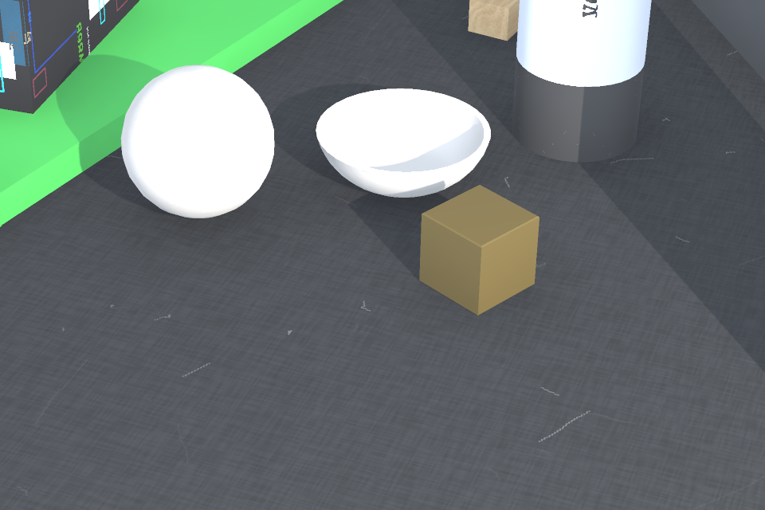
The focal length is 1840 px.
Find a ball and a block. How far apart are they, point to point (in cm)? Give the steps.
Ball: at (198, 141), depth ≈ 77.1 cm
Block: at (478, 249), depth ≈ 73.8 cm
Gap across the image ≈ 12.4 cm
Depth gap = 77.1 - 73.8 = 3.3 cm
Distance = sqrt(gap across the image^2 + depth gap^2) = sqrt(12.4^2 + 3.3^2) = 12.8 cm
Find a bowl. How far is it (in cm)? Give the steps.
Pixel: (403, 140)
Opposite edges: (319, 143), (488, 143)
Apparent span = 488 - 319 = 169 px
Physical span ≈ 7.6 cm
Distance from the camera = focal length * physical span / apparent span = 1840 * 7.6 / 169 = 82.7 cm
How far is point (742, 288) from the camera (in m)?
0.78
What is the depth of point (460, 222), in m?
0.75
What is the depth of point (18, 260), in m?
0.78
